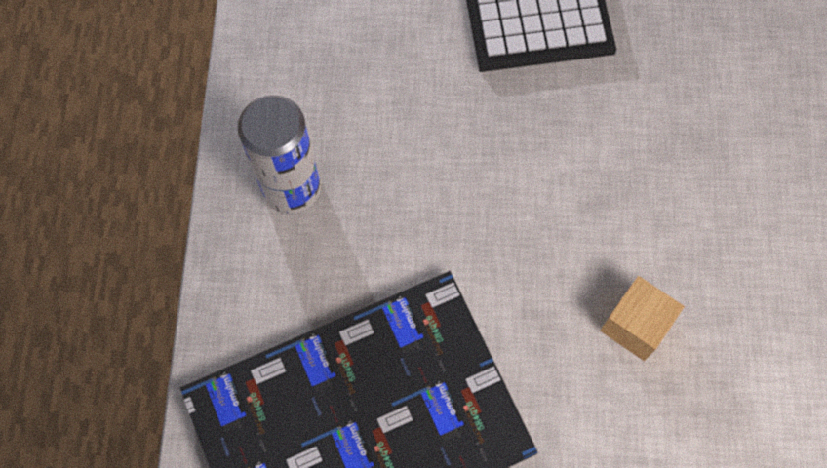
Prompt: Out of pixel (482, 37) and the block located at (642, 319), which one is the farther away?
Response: pixel (482, 37)

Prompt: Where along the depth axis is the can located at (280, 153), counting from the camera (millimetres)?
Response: 757

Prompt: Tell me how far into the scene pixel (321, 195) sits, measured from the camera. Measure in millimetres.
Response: 886

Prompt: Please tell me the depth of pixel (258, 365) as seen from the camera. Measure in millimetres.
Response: 817

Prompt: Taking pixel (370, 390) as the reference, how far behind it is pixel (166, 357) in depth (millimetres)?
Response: 919

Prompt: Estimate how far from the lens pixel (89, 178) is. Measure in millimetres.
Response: 1843

